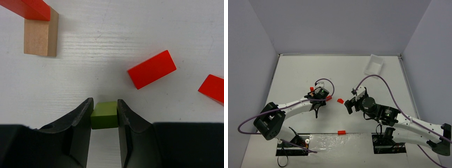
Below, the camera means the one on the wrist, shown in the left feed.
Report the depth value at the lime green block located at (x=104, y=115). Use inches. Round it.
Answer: 5
